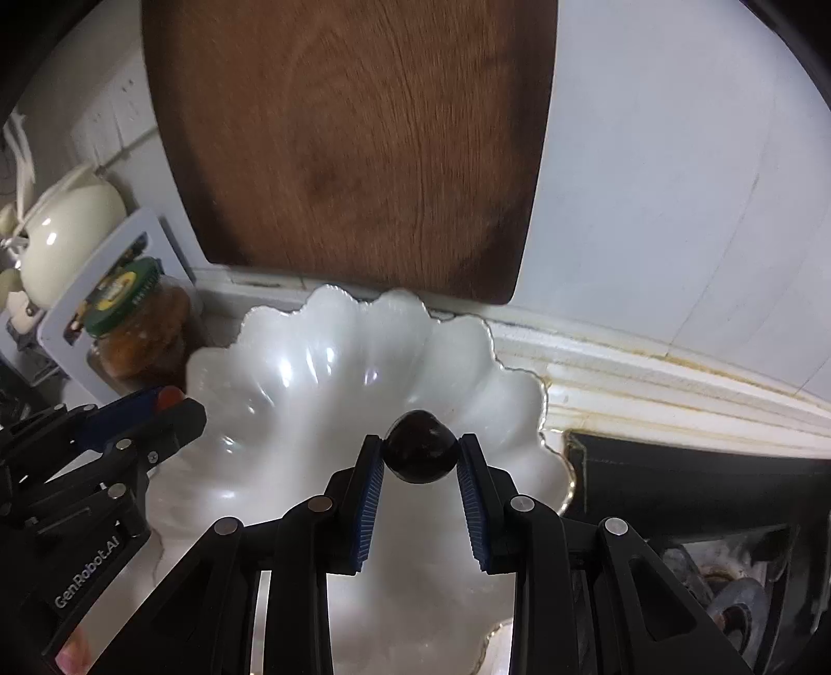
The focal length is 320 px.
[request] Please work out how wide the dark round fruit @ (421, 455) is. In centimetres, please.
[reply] Around 2.8 centimetres
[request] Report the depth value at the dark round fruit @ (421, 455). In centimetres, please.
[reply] Around 11.0 centimetres
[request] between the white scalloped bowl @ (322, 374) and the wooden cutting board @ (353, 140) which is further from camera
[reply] The white scalloped bowl
